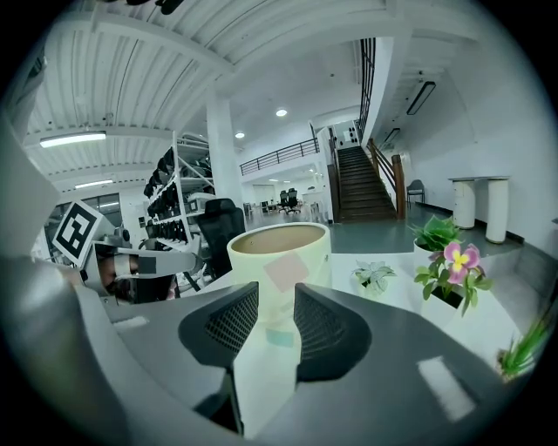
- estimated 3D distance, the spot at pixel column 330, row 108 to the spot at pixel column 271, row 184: 4.16 m.
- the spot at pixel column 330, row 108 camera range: 4.11 m.
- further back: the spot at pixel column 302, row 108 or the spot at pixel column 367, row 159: The spot at pixel column 302, row 108.
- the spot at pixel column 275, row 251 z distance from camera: 0.29 m.
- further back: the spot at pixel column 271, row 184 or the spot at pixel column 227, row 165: The spot at pixel column 271, row 184.
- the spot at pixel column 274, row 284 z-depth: 0.15 m.
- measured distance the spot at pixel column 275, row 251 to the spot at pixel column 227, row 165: 1.50 m.
